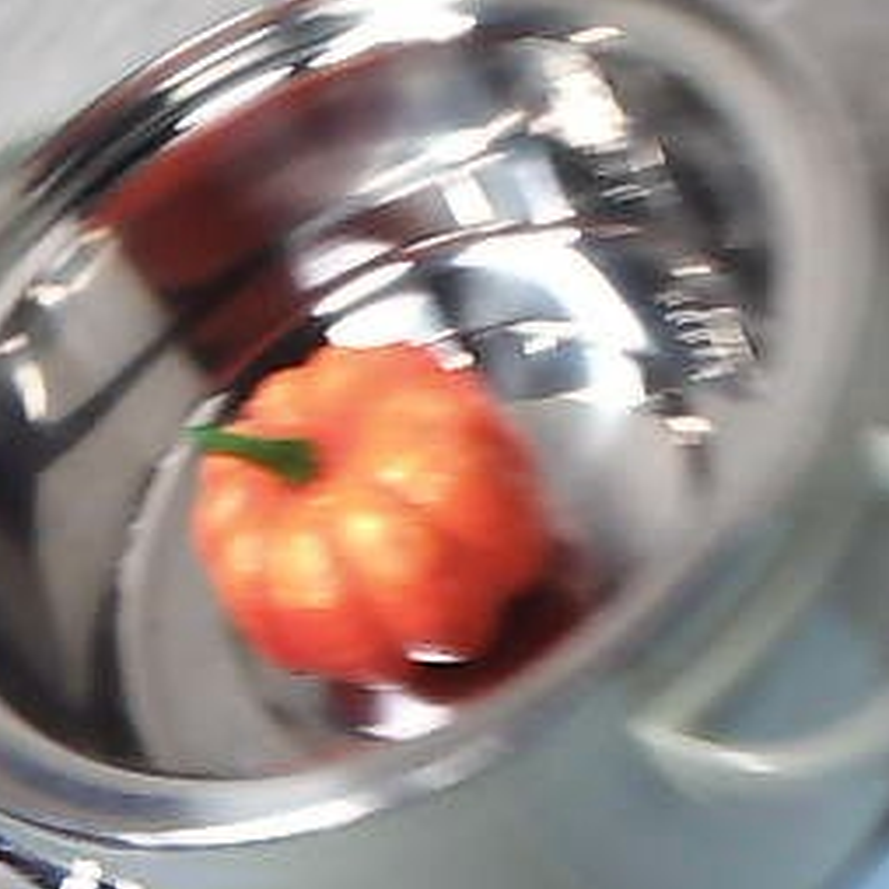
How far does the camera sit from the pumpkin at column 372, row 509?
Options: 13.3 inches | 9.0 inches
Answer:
13.3 inches
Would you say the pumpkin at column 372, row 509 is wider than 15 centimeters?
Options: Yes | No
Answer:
No
